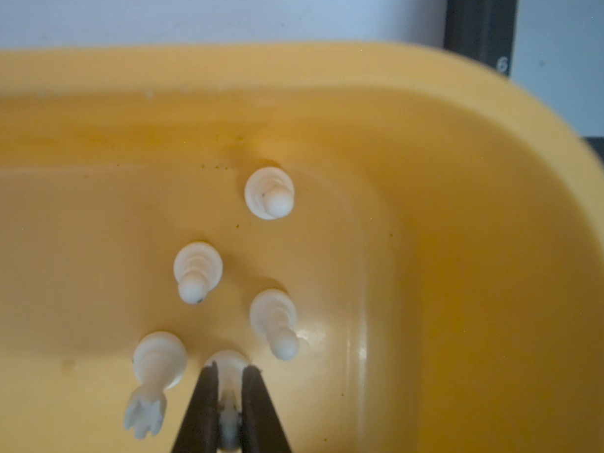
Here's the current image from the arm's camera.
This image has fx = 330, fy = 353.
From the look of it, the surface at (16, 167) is 8.8 centimetres from the camera.
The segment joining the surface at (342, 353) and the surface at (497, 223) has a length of 7.1 centimetres.
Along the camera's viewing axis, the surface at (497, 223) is 7.4 centimetres out.
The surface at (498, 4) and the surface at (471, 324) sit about 7.7 centimetres from each other.
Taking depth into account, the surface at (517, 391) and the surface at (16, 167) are 14.2 centimetres apart.
